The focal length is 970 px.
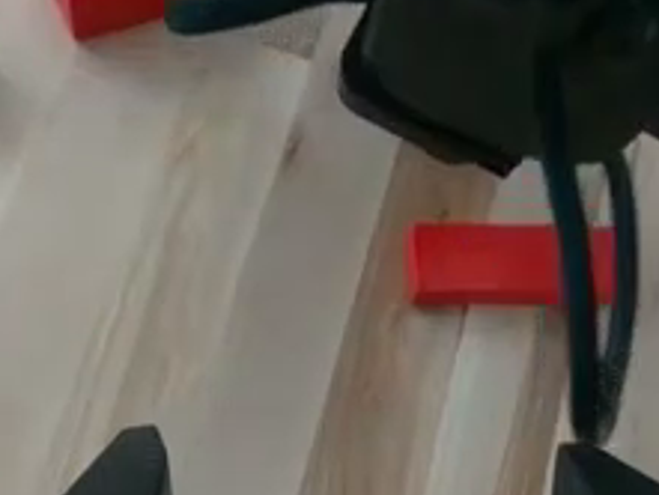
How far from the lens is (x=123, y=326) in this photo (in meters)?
0.351

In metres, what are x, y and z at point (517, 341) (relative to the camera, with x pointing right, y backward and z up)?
(0.073, -0.373, -0.037)

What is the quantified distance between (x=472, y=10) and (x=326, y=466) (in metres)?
0.199

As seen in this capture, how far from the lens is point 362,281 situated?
37.3cm

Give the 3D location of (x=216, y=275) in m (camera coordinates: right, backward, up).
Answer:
(-0.042, -0.365, -0.011)

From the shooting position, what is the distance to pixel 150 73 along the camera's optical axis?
39.4cm

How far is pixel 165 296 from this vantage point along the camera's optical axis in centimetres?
35.8

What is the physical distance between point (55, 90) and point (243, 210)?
87 millimetres

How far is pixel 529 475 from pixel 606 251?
9.6cm

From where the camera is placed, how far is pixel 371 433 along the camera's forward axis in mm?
349

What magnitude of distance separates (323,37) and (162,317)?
0.141 metres

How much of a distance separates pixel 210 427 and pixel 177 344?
0.033m

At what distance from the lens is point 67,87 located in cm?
38.5

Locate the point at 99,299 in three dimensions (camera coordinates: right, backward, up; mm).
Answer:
(-83, -354, -19)

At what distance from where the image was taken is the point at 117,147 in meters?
0.379

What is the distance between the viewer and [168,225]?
0.369m

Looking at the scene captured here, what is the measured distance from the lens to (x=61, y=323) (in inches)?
13.71
